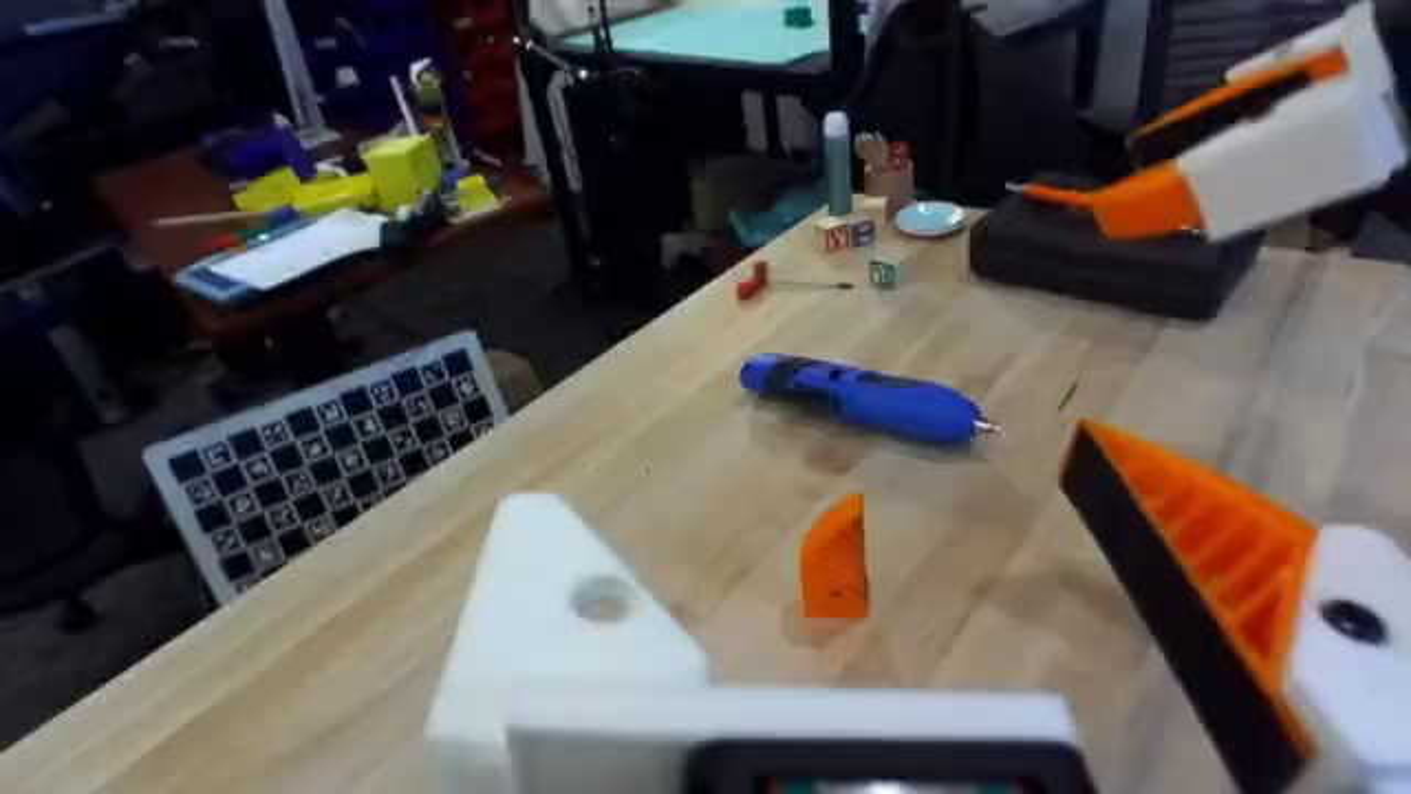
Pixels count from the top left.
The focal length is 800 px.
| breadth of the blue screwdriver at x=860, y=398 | 1.9 inches. |
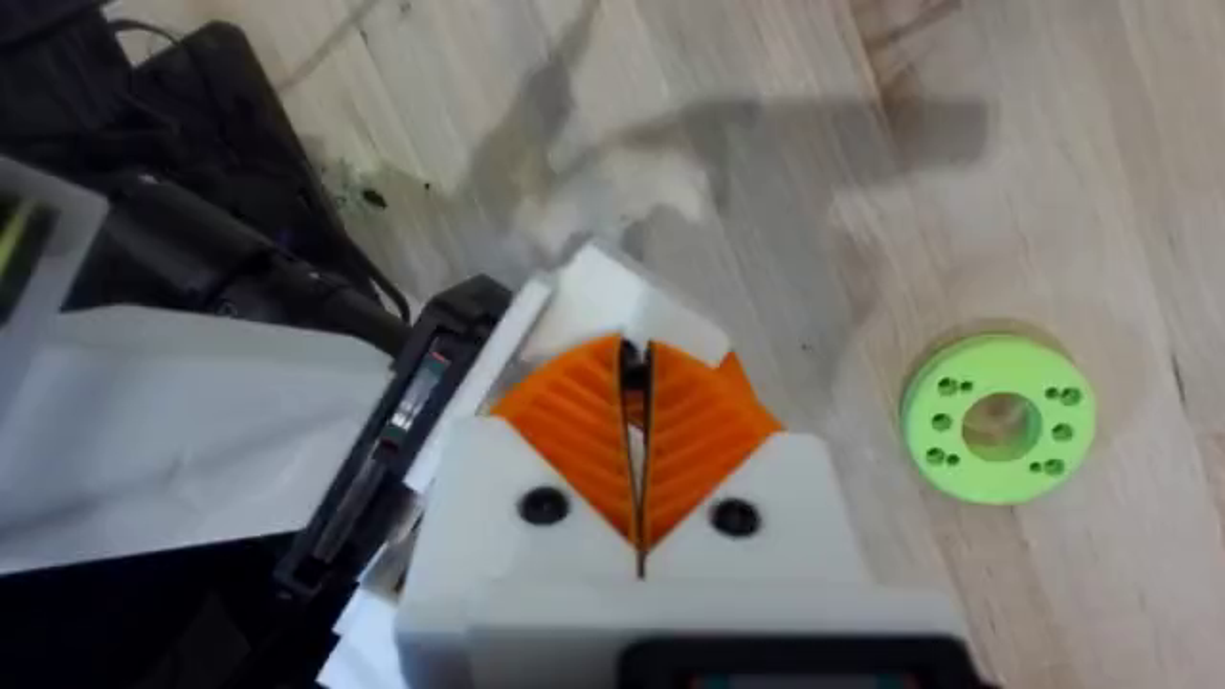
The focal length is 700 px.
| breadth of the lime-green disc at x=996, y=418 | 3.6 inches. |
